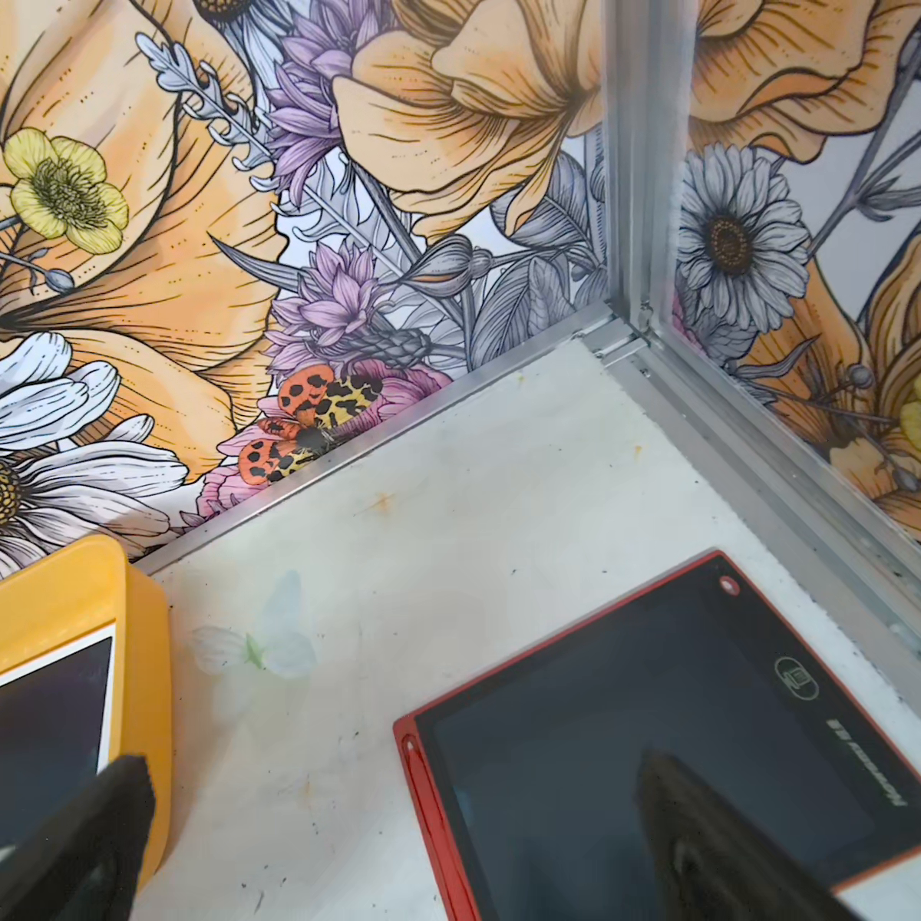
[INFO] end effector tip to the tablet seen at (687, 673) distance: 26 centimeters.
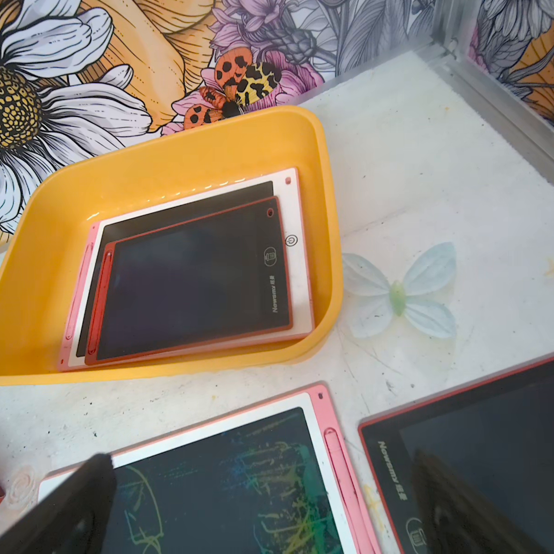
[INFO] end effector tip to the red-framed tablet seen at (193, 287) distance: 26 centimeters.
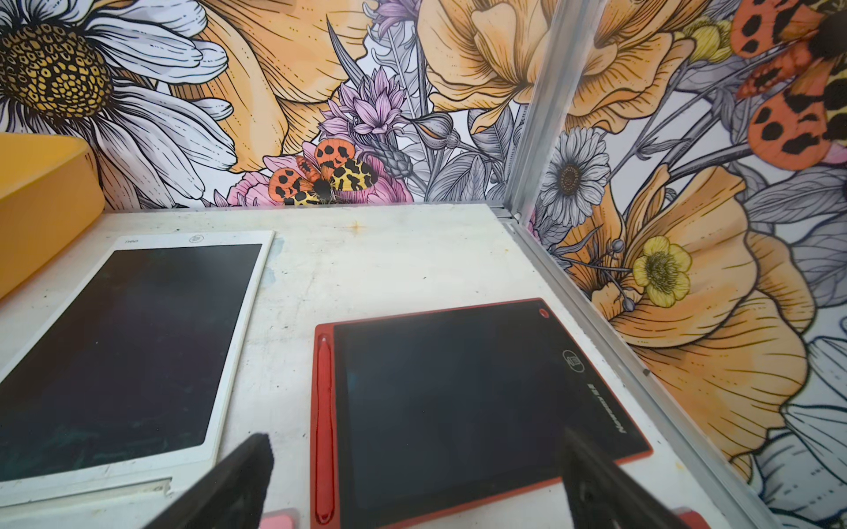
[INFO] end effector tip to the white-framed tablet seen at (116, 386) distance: 22 centimeters.
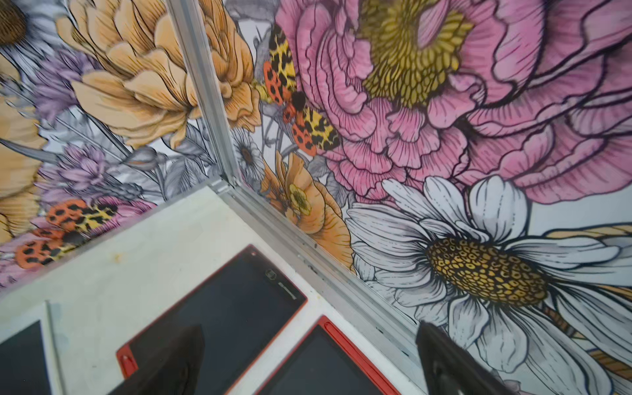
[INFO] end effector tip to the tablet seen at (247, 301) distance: 29 centimeters.
